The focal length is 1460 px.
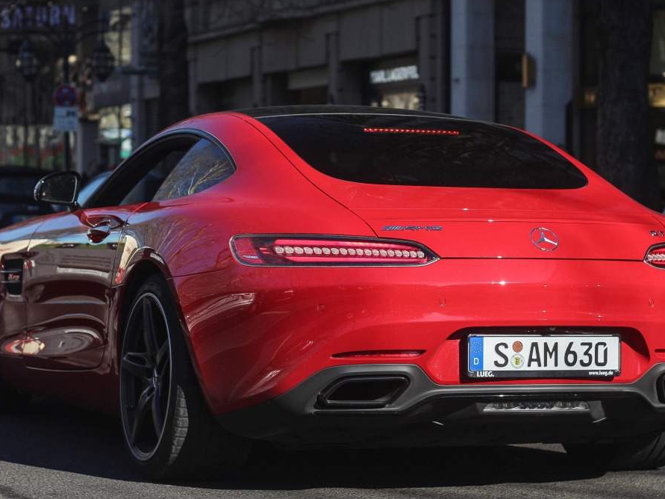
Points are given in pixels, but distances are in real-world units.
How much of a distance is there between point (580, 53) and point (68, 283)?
2086 cm

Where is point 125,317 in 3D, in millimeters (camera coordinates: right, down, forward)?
(-801, 261, 5629)

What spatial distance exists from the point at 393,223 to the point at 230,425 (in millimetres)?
875

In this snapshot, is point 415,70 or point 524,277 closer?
point 524,277

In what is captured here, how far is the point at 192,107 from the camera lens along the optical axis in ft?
127

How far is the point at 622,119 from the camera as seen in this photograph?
1364cm

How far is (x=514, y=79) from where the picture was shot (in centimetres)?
2804

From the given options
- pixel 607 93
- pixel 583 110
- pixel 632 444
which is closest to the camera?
pixel 632 444

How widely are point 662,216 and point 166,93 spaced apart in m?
16.7

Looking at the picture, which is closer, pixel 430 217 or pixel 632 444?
pixel 430 217

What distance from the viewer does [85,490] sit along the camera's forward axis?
17.0ft

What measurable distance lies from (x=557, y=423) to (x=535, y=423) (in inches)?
3.1

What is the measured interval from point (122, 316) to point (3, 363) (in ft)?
5.01

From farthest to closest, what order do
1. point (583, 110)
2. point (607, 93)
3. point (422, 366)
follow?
point (583, 110) > point (607, 93) > point (422, 366)

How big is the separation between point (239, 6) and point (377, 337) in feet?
106

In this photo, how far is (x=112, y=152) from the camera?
156ft

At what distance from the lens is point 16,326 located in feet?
22.2

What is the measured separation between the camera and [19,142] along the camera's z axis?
58.6 metres

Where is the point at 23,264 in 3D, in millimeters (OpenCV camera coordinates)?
(-1429, 71, 6736)

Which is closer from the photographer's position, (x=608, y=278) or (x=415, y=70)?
(x=608, y=278)

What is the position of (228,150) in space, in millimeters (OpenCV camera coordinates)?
(-385, -367, 5413)

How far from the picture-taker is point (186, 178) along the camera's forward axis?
564 centimetres

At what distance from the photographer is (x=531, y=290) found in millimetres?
4651
